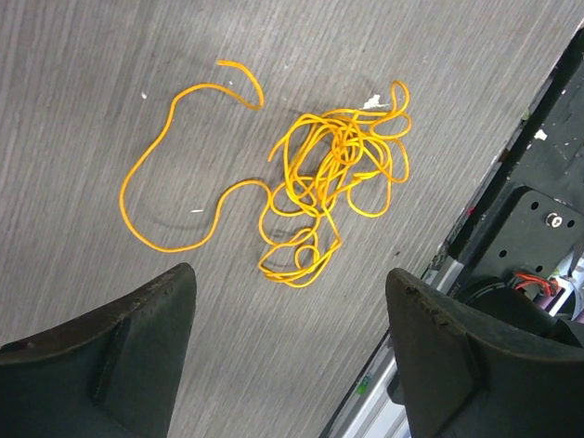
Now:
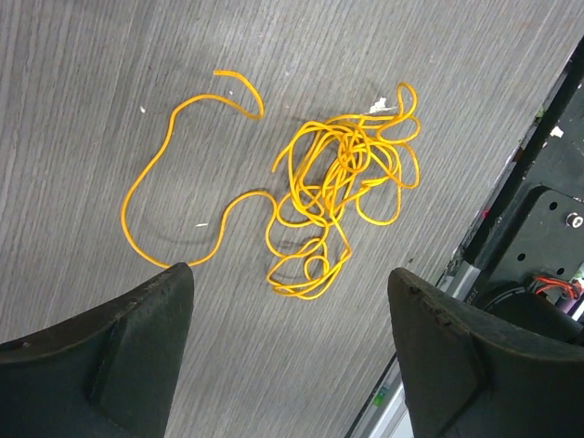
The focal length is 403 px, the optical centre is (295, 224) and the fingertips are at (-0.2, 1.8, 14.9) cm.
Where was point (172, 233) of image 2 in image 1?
[168, 218]
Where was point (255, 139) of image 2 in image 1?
[253, 129]
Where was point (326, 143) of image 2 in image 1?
[321, 136]
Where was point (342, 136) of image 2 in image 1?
[336, 129]
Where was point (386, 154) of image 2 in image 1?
[378, 149]
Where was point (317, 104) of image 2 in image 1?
[313, 98]
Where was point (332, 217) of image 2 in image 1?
[324, 207]
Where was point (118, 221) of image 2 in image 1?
[116, 204]
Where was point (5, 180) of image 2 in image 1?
[5, 159]
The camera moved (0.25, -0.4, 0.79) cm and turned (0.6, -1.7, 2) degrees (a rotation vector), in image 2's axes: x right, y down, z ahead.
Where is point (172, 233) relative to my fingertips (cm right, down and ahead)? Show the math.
Same point in image 1: (168, 218)
Lens distortion: small
Without the rotation = (168, 218) rotated by (-0.6, 1.7, -2) degrees = (181, 226)
Parallax in x = 181 - 172 = 9 px, too small to triangulate
Estimated depth ~ 23.1 cm
Right of the camera = (x - centre x) * depth / focal length = (172 - 295) * 23.1 / 403 = -7.1 cm
Down from the camera = (y - centre y) * depth / focal length = (233 - 224) * 23.1 / 403 = 0.5 cm
Offset = (right, down, depth) - fingertips = (-7.1, 0.5, 23.1) - (-0.2, 1.8, 14.9) = (-6.9, -1.3, 8.2) cm
Between the fingers? no
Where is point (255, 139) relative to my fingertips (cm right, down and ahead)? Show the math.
Same point in image 1: (253, 129)
Lens distortion: small
Without the rotation = (253, 129) rotated by (-0.6, 1.7, -2) degrees = (262, 135)
Parallax in x = 262 - 255 = 7 px, too small to triangulate
Estimated depth ~ 22.0 cm
Right of the camera = (x - centre x) * depth / focal length = (255 - 295) * 22.0 / 403 = -2.2 cm
Down from the camera = (y - centre y) * depth / focal length = (139 - 224) * 22.0 / 403 = -4.6 cm
Offset = (right, down, depth) - fingertips = (-2.2, -4.6, 22.0) - (-0.2, 1.8, 14.9) = (-2.0, -6.4, 7.1) cm
Between the fingers? no
